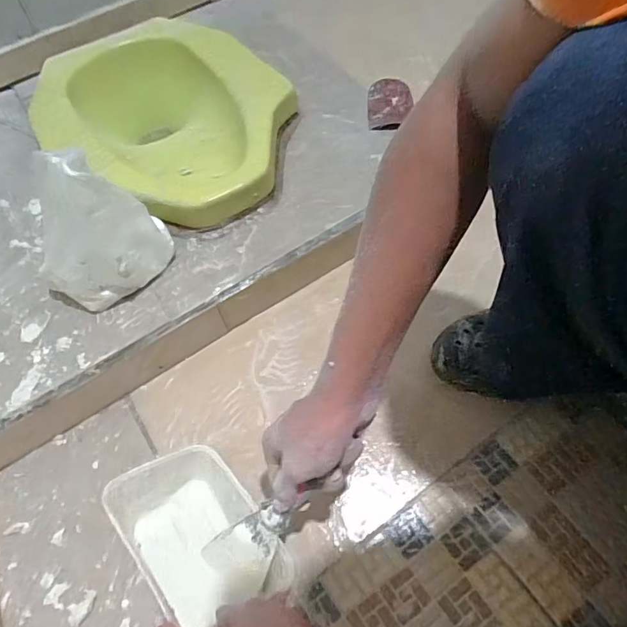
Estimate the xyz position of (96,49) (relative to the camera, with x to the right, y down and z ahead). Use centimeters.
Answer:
(-37.9, -46.1, 82.5)

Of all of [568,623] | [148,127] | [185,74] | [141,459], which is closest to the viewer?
[568,623]

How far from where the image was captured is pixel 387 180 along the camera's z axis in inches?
14.65

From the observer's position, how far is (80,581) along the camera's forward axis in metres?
0.504

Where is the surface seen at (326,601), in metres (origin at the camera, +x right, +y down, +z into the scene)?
(0.014, 0.297, 0.494)

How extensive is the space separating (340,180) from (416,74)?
1.830 ft

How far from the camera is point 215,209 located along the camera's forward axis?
0.626m

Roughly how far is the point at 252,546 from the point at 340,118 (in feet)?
2.020

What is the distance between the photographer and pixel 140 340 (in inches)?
22.38

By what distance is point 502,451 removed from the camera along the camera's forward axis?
0.560m

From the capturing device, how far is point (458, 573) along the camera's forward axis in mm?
498

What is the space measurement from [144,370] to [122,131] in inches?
24.74

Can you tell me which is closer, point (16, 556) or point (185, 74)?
point (16, 556)

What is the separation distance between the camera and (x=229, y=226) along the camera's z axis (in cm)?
64.1

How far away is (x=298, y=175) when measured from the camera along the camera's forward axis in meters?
0.692

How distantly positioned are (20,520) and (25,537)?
0.068 feet

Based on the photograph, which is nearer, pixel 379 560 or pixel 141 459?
pixel 379 560

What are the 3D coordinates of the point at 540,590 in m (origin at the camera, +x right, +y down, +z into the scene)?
(0.230, 0.280, 0.488)

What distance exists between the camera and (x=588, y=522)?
51.9 cm

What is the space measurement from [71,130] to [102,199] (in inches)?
10.19

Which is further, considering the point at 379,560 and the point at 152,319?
the point at 152,319

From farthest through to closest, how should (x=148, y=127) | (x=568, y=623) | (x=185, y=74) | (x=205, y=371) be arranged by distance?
(x=148, y=127)
(x=185, y=74)
(x=205, y=371)
(x=568, y=623)

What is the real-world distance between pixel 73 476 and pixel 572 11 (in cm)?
62.3
